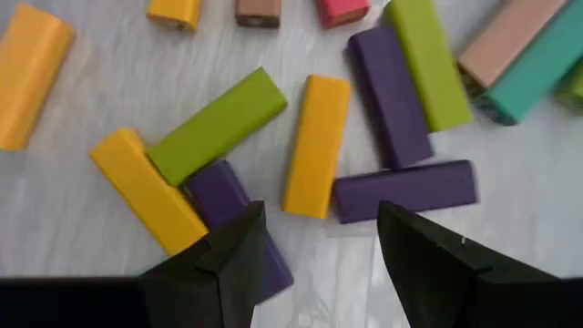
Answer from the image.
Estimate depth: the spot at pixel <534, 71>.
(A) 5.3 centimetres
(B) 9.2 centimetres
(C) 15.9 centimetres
C
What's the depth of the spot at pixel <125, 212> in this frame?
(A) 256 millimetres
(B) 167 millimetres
B
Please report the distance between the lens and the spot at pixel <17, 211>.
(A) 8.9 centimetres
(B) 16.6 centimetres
B
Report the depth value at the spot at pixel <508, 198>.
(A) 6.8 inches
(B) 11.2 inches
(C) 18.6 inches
A
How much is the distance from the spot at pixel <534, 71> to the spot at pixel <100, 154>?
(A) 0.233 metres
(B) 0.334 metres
A
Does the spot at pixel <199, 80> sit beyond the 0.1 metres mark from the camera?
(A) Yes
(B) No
A
